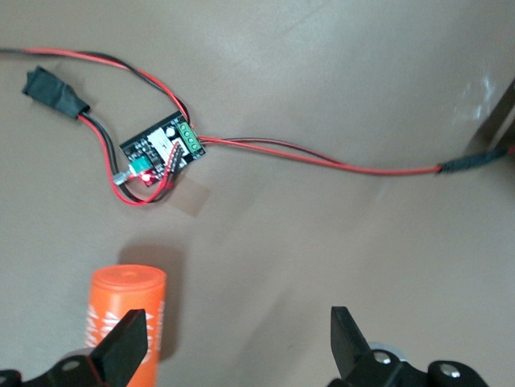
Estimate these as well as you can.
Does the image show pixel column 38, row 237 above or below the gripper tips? Above.
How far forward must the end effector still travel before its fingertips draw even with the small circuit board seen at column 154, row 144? Roughly 6 centimeters.
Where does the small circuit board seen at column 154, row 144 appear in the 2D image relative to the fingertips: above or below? Above.
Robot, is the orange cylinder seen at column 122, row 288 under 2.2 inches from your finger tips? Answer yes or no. No.
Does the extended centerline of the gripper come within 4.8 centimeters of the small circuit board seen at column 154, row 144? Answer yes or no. No.
